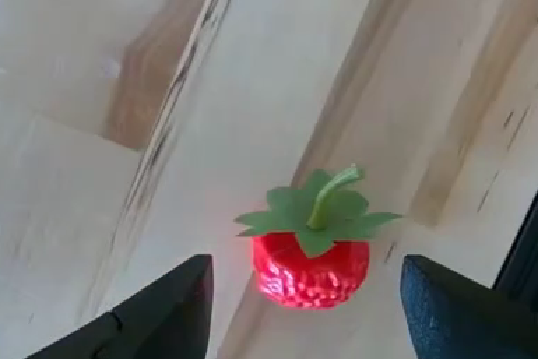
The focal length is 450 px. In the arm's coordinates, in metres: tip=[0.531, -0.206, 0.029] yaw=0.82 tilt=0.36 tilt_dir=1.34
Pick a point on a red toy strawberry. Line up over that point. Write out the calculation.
Red toy strawberry: at (309, 266)
Spot straight below the gripper: (306, 268)
Error right in the image ≈ 0.001 m
Error up in the image ≈ 0.001 m
Image right, in the arm's axes = (cos(yaw), sin(yaw)) = (cos(0.82), sin(0.82)) = (0.682, 0.731)
Image up, in the arm's axes = (-sin(yaw), cos(yaw)) = (-0.731, 0.682)
Move = error right * image right + error up * image up = 0.001 * (0.682, 0.731) + 0.001 * (-0.731, 0.682) = (0.000, 0.001) m
Goal = tip + move = (0.531, -0.206) + (0.000, 0.001) = (0.531, -0.205) m
Length of the move = sqrt(0.000^2 + 0.001^2) = 0.001 m
Already lined up (within 0.02 m)? 0.001 < 0.02, so yes
